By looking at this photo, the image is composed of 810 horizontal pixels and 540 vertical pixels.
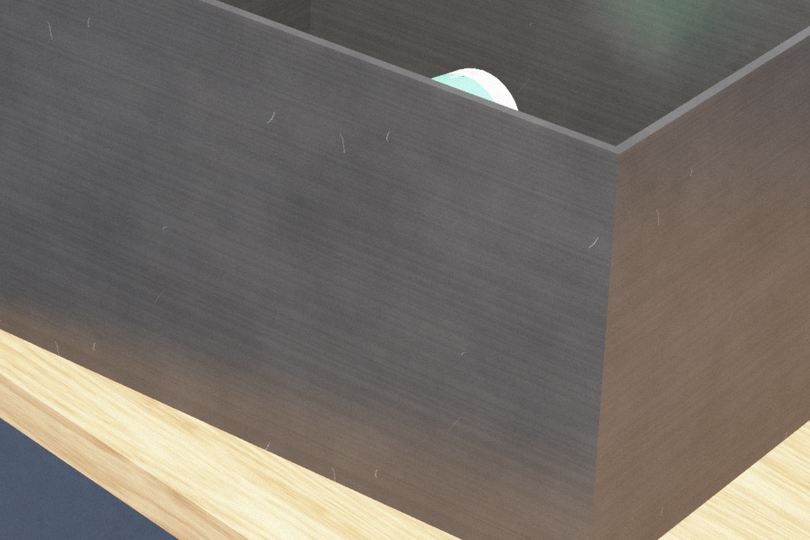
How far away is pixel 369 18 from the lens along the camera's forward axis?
69.68 inches

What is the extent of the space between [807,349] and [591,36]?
0.244 metres

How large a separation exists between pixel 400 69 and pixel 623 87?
332 millimetres

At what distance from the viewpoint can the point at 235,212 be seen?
1.459 metres

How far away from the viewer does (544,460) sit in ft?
4.587

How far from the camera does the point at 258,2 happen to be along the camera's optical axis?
5.751ft

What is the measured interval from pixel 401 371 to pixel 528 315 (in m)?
0.086

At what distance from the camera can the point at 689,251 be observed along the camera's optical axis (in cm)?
138.6

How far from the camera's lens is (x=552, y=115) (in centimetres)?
171.5

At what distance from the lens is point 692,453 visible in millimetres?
1454

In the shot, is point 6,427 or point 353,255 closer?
point 353,255

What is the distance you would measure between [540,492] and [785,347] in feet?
0.530

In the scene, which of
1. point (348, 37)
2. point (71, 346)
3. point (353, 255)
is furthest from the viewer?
point (348, 37)

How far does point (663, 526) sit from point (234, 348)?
0.216m

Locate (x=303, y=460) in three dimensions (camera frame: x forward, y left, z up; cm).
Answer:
(149.5, 4.7, -8.9)

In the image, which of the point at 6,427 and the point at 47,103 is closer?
the point at 47,103

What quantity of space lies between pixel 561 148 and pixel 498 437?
153 mm

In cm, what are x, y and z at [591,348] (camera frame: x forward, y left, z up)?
(135.6, -7.9, -3.3)

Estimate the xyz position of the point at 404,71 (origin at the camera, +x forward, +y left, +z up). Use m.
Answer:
(1.366, 0.000, 0.085)

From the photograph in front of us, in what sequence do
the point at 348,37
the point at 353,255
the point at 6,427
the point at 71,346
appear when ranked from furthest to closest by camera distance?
1. the point at 6,427
2. the point at 348,37
3. the point at 71,346
4. the point at 353,255

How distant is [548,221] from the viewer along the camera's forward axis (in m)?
1.343

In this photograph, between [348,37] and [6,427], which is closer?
[348,37]

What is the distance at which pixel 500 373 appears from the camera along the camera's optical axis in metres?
1.394
